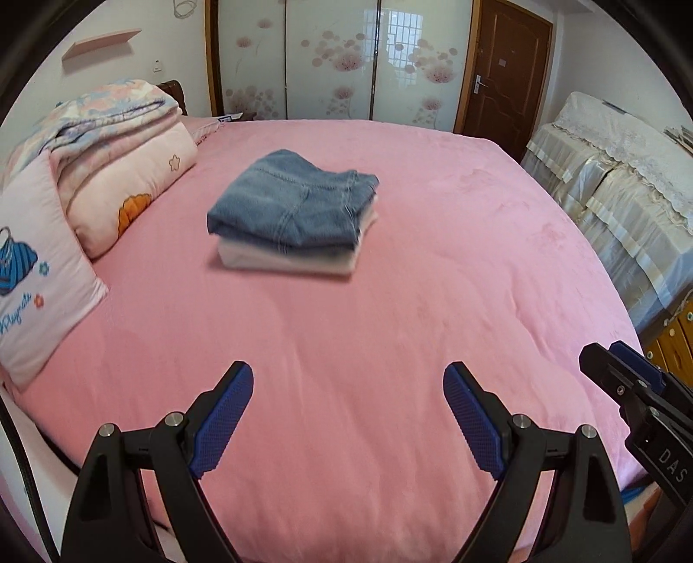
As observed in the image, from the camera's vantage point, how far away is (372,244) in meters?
0.546

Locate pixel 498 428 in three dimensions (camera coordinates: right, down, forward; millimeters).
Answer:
(51, 44, 70)

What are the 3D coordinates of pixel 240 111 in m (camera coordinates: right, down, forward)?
(-0.885, -1.562, 1.758)

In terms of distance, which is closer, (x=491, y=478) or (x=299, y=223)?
(x=491, y=478)

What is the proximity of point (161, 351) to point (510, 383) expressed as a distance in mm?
562

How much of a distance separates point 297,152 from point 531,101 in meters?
2.640

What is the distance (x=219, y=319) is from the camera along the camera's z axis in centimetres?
41.2

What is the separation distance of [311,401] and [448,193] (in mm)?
689

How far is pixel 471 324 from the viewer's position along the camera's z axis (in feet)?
1.367

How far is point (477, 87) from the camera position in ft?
5.749

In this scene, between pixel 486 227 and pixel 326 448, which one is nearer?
pixel 326 448

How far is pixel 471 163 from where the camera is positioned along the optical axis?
94.0cm

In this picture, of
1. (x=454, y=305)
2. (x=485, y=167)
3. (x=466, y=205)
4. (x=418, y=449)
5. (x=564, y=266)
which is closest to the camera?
(x=418, y=449)

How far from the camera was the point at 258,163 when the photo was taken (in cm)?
54.2

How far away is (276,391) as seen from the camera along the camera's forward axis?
1.110 feet

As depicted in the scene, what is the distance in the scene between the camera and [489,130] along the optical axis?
2.077 m

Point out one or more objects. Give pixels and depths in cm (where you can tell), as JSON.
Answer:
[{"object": "brown door", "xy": [503, 74]}, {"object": "folded quilt", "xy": [117, 143]}, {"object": "pink bed", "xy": [390, 325], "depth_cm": 41.5}, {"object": "folded white garment", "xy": [286, 260], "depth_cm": 46.1}]

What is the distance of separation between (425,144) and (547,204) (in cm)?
60.1
